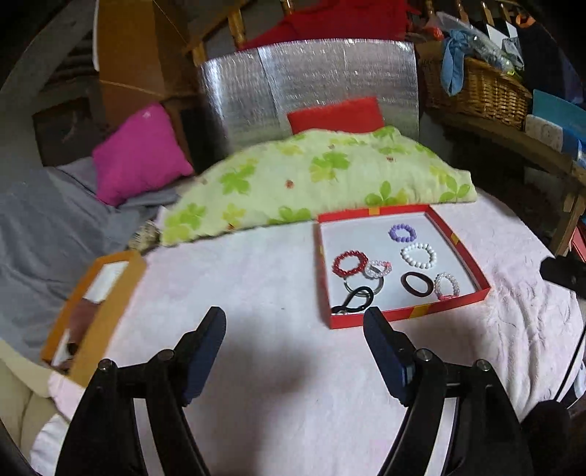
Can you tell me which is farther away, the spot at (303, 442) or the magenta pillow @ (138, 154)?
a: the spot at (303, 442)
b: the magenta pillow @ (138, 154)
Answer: b: the magenta pillow @ (138, 154)
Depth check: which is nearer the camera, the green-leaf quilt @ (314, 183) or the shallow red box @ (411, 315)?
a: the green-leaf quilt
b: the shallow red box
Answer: b: the shallow red box
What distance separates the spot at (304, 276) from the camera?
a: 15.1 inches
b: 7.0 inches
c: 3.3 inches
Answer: a: 15.1 inches
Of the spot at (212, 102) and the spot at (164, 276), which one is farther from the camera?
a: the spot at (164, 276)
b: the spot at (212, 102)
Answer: b: the spot at (212, 102)
